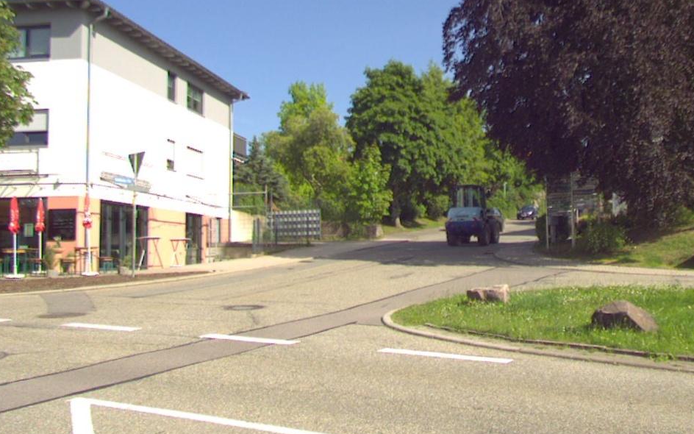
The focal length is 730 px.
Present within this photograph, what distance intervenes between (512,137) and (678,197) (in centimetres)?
637

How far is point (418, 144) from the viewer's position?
169 feet

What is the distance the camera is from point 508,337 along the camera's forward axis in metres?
9.89

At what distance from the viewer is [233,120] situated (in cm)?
3840

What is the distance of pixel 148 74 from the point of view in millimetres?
29629

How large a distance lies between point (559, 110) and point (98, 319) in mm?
13190

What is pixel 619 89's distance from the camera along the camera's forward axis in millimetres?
21423

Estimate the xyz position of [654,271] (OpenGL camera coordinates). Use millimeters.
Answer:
(9062, -1570, -20907)

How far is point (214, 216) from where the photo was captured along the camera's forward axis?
35.8 meters

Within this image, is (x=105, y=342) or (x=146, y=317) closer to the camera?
(x=105, y=342)

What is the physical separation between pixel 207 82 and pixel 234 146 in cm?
500

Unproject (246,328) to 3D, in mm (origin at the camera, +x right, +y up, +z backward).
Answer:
(-1619, -1769, -12191)

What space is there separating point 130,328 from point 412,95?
3911cm

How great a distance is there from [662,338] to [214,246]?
94.5 feet

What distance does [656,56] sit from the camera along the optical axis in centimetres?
2038

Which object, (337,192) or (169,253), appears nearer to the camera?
(169,253)

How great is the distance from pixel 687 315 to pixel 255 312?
782cm

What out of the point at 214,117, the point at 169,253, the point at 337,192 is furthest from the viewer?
the point at 337,192

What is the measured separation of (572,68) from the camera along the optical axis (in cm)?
2014

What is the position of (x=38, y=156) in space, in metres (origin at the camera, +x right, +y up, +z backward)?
(-10.20, 1.96, -25.35)

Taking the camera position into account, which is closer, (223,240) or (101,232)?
(101,232)

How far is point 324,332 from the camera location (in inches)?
455

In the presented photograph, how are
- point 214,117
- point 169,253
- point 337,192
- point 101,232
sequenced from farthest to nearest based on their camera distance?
point 337,192
point 214,117
point 169,253
point 101,232
